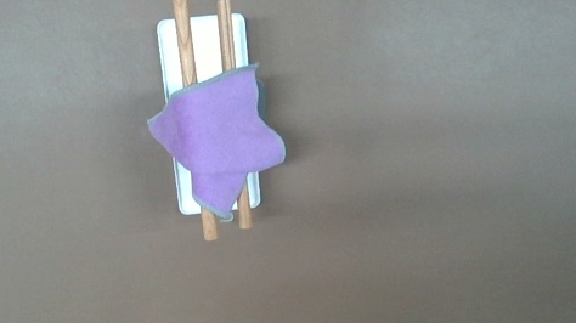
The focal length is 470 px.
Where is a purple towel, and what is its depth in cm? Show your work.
Position in the image: (209, 126)
Edge pixels: (198, 84), (240, 192)
Size in pixels = √((240 - 198)² + (192 - 84)²) = 116 px
Real size ≈ 12.2 cm
Distance = focal length × real size / size in pixels = 470 × 12.2 / 116 = 49.4 cm
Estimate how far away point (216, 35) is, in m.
0.572
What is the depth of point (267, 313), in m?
0.659
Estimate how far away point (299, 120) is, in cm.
60.5
